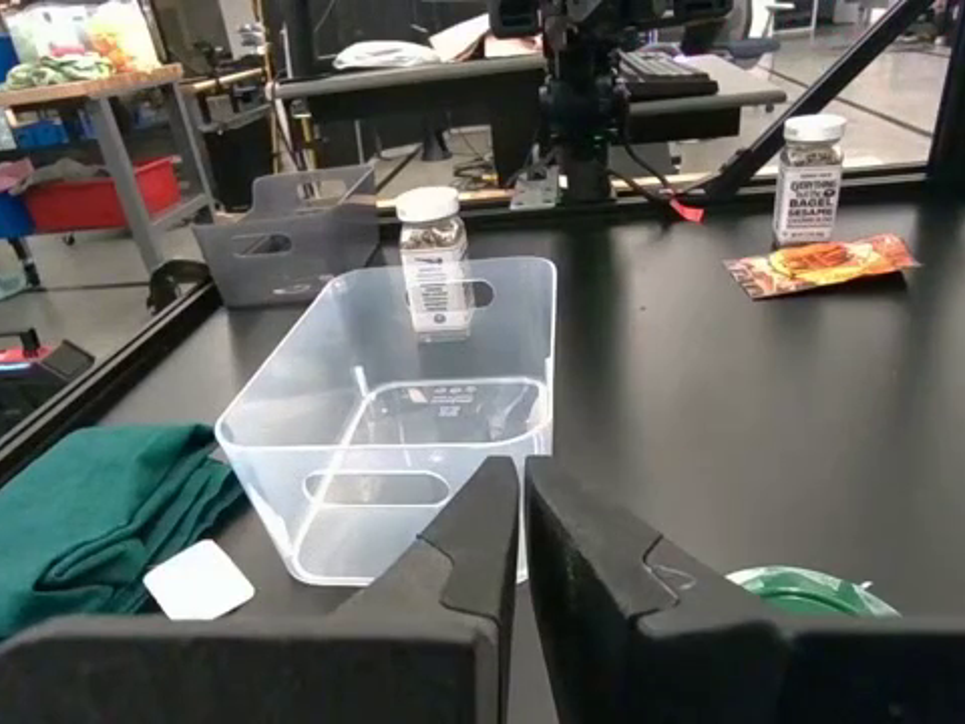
Query: Knock the white lid at (425, 204) into the green lid at (805, 592): which way does the green lid at (805, 592) go on camera, left or right?
Result: right
Query: Viewed from the camera, which direction does the white lid at (425, 204) move if it trades places with the green lid at (805, 592): left or right?
Result: right
Query: If y grows downward from the top of the photo, does the white lid at (425, 204) have a smaller y than the green lid at (805, 592)?
Result: yes
Query: If the green lid at (805, 592) were perfectly sharp in this shot, would any blur on the white lid at (425, 204) come from it being behind the focus or in front of the focus?
Result: behind the focus
